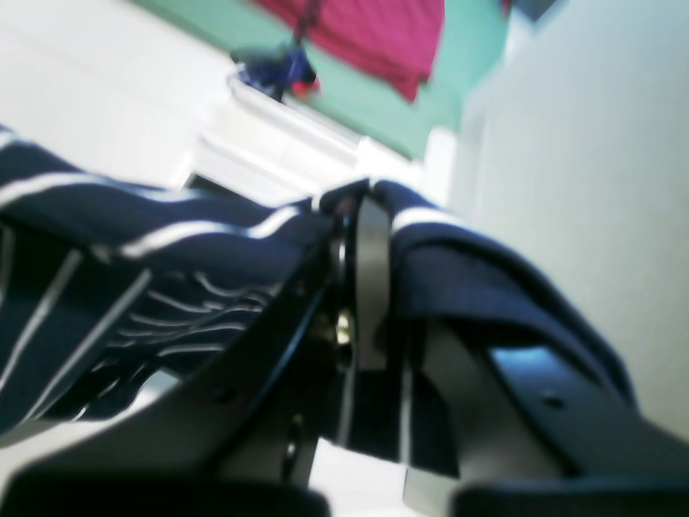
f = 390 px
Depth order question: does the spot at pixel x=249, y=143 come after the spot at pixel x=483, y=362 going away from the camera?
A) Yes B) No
A) Yes
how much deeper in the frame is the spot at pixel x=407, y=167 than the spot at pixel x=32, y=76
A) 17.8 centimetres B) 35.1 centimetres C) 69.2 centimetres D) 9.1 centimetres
A) 17.8 centimetres
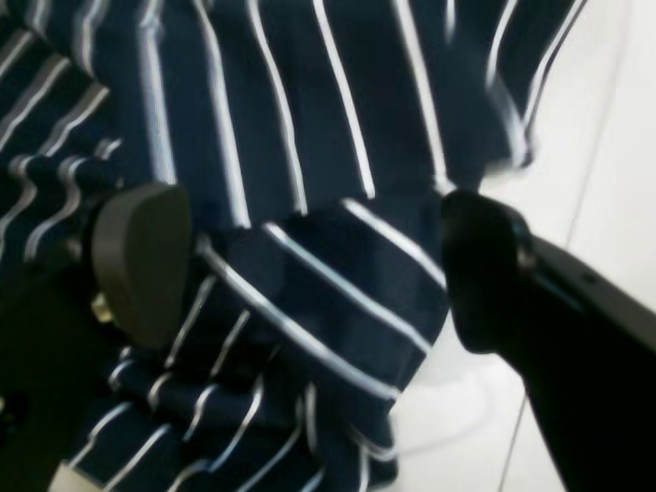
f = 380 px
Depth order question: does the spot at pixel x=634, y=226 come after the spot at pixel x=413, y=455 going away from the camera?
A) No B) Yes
A) No
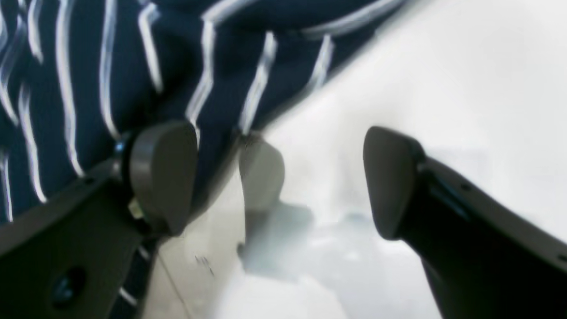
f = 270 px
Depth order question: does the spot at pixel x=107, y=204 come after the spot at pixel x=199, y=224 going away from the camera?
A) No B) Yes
A) No
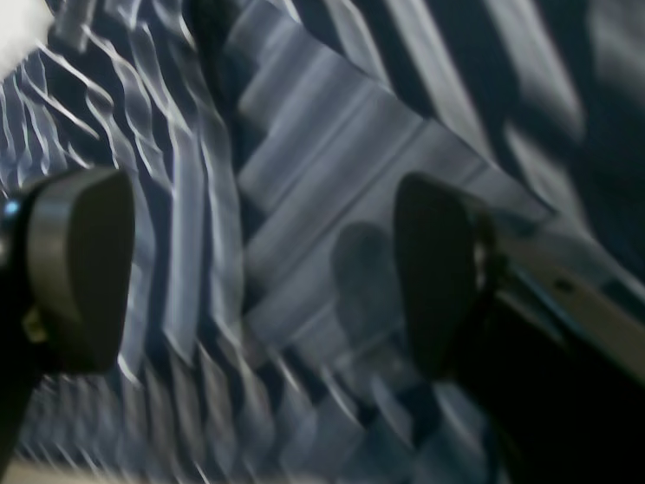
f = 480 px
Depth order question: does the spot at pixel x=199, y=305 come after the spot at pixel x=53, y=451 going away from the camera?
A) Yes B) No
B) No
